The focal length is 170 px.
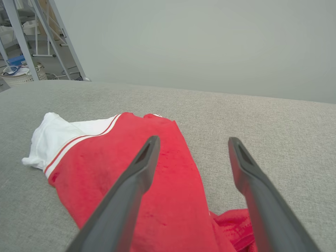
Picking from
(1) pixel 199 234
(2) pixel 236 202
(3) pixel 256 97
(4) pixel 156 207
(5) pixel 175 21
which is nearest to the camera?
(1) pixel 199 234

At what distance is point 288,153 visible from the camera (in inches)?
8.99

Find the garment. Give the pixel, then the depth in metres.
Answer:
[160,181], 0.175 metres

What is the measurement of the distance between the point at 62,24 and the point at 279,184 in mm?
898

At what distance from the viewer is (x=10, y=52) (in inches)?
92.89

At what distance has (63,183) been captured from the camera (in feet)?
0.70

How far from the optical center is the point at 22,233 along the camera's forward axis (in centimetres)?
20.0

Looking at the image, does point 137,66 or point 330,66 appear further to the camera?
point 137,66

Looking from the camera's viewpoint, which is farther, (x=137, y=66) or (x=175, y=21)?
(x=137, y=66)

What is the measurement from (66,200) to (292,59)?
24.60 inches

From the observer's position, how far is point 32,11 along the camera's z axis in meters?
2.11

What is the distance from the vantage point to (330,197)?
0.569ft

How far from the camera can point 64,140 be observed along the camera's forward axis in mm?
255

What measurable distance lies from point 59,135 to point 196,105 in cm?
24.2

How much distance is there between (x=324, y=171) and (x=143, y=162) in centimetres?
24.8

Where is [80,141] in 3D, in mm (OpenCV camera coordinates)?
(-118, 21, 246)

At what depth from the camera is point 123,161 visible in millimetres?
203

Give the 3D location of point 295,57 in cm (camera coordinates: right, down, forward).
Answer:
(37.9, -20.7, 46.3)
